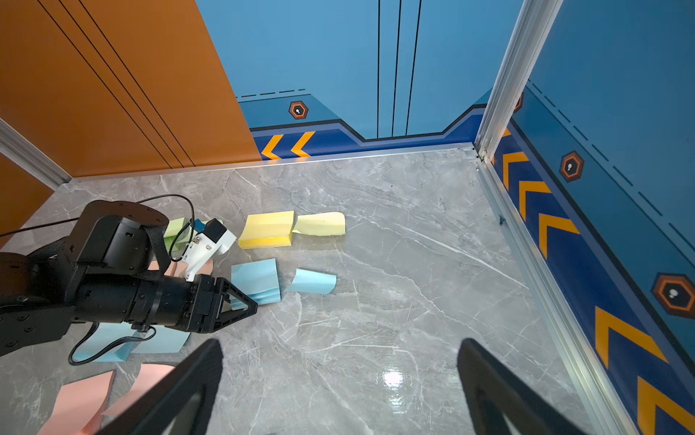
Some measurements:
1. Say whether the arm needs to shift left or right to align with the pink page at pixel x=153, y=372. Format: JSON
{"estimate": "left"}
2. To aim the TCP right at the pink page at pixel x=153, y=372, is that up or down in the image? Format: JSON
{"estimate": "down"}
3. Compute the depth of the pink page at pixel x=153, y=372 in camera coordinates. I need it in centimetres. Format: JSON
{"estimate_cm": 37.5}
